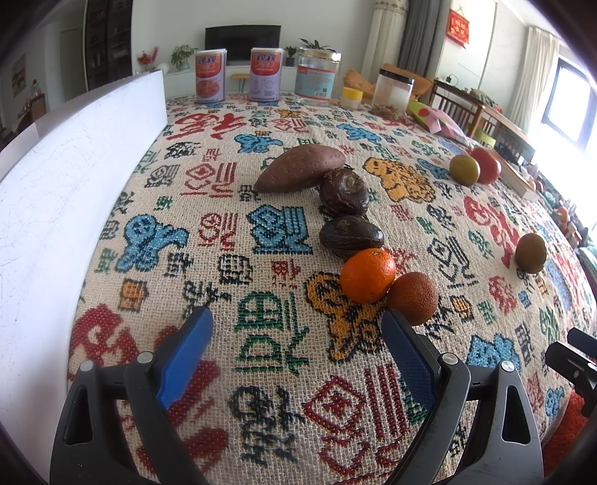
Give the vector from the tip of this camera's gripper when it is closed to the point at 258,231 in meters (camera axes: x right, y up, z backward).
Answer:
(-0.027, 0.046, -0.034)

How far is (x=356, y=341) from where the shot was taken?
118 mm

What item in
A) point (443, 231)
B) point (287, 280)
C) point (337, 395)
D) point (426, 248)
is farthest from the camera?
point (443, 231)

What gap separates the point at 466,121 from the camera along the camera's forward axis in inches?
54.48

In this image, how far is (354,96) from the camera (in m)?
0.416

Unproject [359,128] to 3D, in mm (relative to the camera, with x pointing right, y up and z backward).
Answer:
(111, 206, -351)

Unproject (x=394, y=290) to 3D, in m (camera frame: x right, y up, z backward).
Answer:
(0.055, -0.024, -0.120)

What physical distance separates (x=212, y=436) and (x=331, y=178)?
187 mm

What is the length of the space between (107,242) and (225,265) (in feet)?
0.352

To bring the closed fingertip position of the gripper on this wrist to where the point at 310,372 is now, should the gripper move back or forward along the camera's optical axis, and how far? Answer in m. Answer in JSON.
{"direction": "back", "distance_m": 0.026}

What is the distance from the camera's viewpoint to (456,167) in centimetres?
26.6

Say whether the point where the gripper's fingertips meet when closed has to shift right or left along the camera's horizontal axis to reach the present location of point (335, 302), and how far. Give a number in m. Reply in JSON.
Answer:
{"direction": "right", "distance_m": 0.024}

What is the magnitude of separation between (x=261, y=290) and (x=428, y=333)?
4.37 inches

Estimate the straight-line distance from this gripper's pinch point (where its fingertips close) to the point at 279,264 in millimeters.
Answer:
31

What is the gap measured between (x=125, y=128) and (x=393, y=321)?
11.10 inches

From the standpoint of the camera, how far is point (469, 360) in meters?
0.108

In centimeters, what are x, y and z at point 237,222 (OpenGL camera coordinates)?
(-4.3, 1.8, -16.8)

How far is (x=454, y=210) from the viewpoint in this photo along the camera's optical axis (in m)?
0.224

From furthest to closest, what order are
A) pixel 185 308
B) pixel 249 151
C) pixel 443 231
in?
pixel 249 151, pixel 443 231, pixel 185 308

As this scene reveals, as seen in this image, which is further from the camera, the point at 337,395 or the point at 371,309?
the point at 371,309

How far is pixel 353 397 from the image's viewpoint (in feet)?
0.318

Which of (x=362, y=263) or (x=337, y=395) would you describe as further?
(x=362, y=263)

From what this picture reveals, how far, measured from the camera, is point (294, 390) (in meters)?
0.098

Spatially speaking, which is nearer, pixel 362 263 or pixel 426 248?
pixel 362 263

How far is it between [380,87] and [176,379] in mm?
585

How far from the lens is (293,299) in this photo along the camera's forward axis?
0.132 meters

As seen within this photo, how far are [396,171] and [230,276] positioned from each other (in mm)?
230
